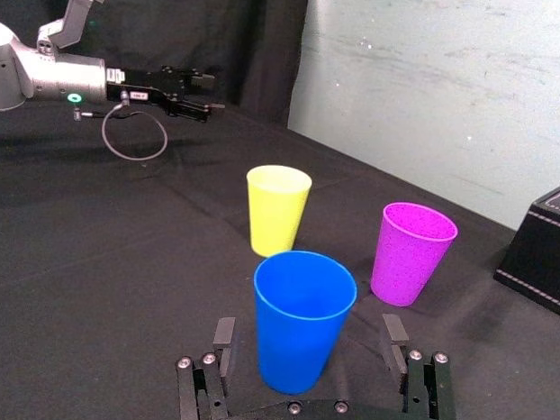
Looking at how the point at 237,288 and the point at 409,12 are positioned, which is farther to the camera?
the point at 409,12

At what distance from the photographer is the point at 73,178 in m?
0.477

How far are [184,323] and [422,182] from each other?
733 mm

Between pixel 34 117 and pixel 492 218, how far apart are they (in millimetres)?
937

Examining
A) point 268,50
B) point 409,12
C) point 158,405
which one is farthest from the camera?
point 268,50

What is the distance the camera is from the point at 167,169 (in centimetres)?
53.1

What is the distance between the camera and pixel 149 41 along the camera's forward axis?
85.2 cm

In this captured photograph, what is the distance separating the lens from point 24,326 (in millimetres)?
263

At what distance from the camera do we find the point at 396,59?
84.3cm

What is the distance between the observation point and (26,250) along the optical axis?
1.114 feet

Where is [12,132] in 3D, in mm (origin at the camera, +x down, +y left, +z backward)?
(-129, 445, -593)

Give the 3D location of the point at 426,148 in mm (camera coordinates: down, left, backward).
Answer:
(-146, -346, -832)

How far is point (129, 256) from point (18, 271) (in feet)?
0.297

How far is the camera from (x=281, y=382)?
230 mm

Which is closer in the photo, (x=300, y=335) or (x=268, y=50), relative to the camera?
(x=300, y=335)

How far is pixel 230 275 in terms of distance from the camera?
0.339 metres

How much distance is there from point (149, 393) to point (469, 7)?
840 millimetres

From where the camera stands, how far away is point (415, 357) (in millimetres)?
148

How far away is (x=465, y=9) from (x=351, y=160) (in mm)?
395

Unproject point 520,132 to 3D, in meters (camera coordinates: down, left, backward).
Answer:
(-0.151, -0.466, -0.674)

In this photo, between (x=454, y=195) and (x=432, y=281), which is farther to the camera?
(x=454, y=195)

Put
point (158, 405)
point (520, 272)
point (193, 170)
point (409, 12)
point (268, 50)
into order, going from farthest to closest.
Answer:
point (268, 50), point (409, 12), point (193, 170), point (520, 272), point (158, 405)

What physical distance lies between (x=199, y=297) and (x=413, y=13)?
794 millimetres
